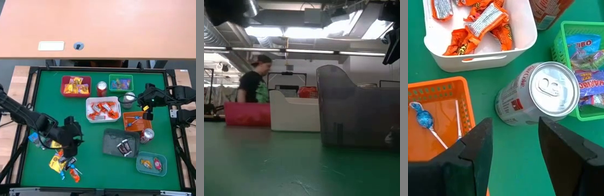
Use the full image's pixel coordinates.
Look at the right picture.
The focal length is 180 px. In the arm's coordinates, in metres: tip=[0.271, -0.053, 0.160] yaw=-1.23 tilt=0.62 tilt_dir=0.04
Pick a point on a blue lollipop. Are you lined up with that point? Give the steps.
Blue lollipop: at (425, 120)
Spot straight below the gripper: (481, 134)
Error right in the image ≈ -0.078 m
Error up in the image ≈ 0.016 m
Image right, in the arm's axes = (cos(yaw), sin(yaw)) = (cos(-1.23), sin(-1.23)) = (0.334, -0.942)
Image up, in the arm's axes = (-sin(yaw), cos(yaw)) = (0.942, 0.334)
Move = error right · image right + error up · image up = -0.078 · (0.334, -0.942) + 0.016 · (0.942, 0.334) = (-0.011, 0.079) m
New position = tip + move = (0.271, -0.053) + (-0.011, 0.079) = (0.260, 0.026) m
Distance to move = √((-0.011)² + 0.079²) = 0.080 m
Lined up (within 0.02 m)? 0.080 ≥ 0.02, so no
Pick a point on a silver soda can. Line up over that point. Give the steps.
Silver soda can: at (538, 100)
Spot straight below the gripper: (481, 134)
Error right in the image ≈ 0.037 m
Error up in the image ≈ 0.026 m
Image right, in the arm's axes = (cos(yaw), sin(yaw)) = (cos(-1.23), sin(-1.23)) = (0.334, -0.942)
Image up, in the arm's axes = (-sin(yaw), cos(yaw)) = (0.942, 0.334)
Move = error right · image right + error up · image up = 0.037 · (0.334, -0.942) + 0.026 · (0.942, 0.334) = (0.037, -0.026) m
New position = tip + move = (0.271, -0.053) + (0.037, -0.026) = (0.308, -0.079) m
Distance to move = √(0.037² + (-0.026)²) = 0.045 m
Lined up already (within 0.02 m)? 0.045 ≥ 0.02, so no
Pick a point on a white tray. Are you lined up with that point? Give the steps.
White tray: at (487, 48)
Spot straight below the gripper: (481, 134)
Error right in the image ≈ 0.004 m
Error up in the image ≈ 0.135 m
Image right, in the arm's axes = (cos(yaw), sin(yaw)) = (cos(-1.23), sin(-1.23)) = (0.334, -0.942)
Image up, in the arm's axes = (-sin(yaw), cos(yaw)) = (0.942, 0.334)
Move = error right · image right + error up · image up = 0.004 · (0.334, -0.942) + 0.135 · (0.942, 0.334) = (0.129, 0.041) m
New position = tip + move = (0.271, -0.053) + (0.129, 0.041) = (0.400, -0.012) m
Distance to move = √(0.129² + 0.041²) = 0.135 m
Lined up (within 0.02 m)? 0.135 ≥ 0.02, so no
